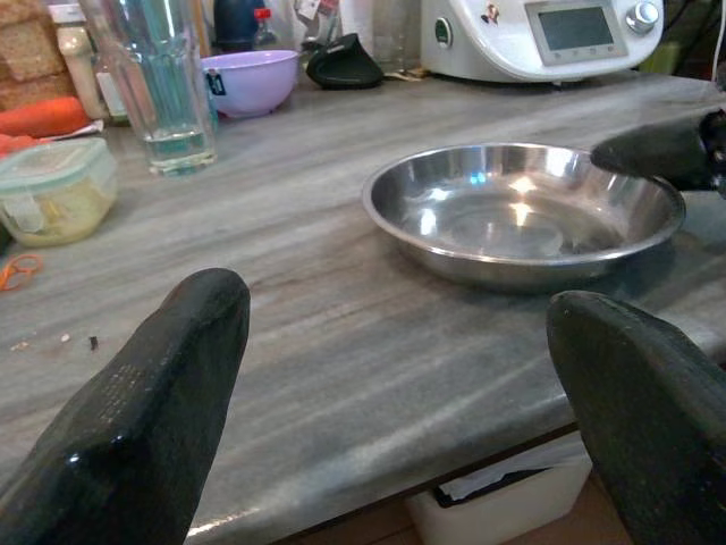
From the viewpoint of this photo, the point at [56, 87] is 53.2 cm away.
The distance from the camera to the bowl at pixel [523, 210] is 26.1 cm.
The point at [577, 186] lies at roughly 27.3 cm from the camera.
